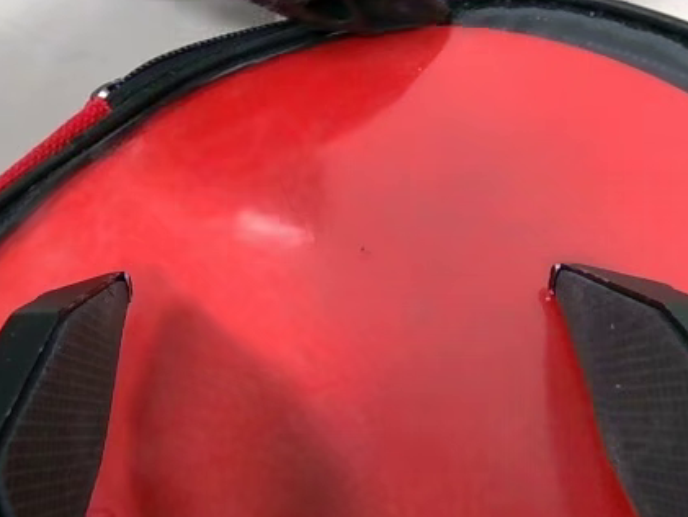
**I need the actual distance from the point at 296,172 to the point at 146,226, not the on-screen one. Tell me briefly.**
About 3.1 cm.

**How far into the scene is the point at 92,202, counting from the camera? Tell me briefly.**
The depth is 12.2 cm.

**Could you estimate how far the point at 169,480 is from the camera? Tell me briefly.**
Estimated at 9.7 cm.

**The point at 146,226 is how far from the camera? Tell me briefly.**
That's 12.0 cm.

